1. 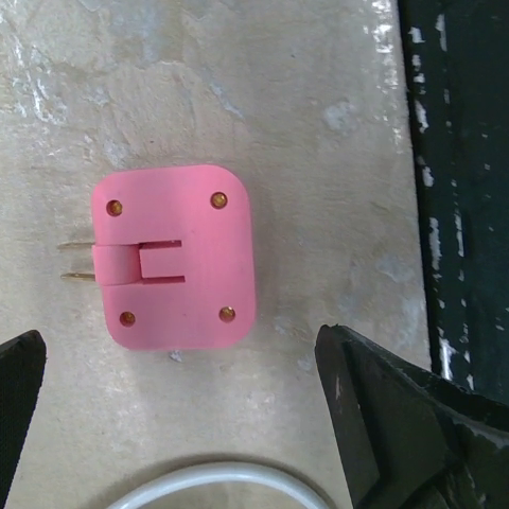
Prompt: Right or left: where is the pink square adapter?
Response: Left.

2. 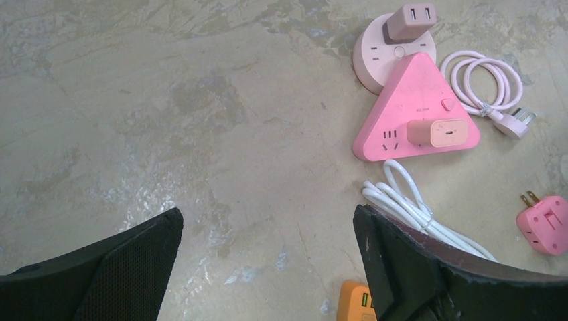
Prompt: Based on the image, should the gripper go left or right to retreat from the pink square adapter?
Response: Left.

